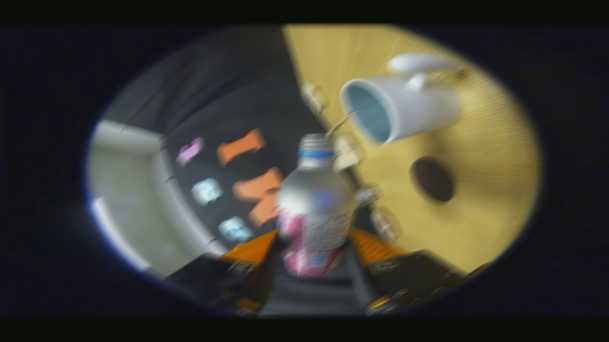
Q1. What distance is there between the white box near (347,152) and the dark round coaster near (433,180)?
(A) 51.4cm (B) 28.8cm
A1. B

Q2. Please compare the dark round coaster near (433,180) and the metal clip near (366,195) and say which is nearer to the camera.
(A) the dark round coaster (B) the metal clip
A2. A

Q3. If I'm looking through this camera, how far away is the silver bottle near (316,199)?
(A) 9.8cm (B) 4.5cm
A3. A

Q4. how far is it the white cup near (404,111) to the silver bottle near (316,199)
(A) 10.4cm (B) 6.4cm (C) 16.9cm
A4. A

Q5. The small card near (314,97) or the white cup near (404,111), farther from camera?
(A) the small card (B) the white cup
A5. A

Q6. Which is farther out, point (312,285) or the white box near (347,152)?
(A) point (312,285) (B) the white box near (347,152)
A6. A

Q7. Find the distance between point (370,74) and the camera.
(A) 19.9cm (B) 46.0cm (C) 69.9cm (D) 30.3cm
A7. A

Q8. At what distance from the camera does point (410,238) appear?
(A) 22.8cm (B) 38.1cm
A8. B

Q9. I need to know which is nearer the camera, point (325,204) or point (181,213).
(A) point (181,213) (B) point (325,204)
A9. B

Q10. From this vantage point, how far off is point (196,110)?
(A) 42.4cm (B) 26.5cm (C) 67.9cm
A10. C

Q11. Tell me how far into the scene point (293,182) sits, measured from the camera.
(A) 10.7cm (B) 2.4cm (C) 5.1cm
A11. A

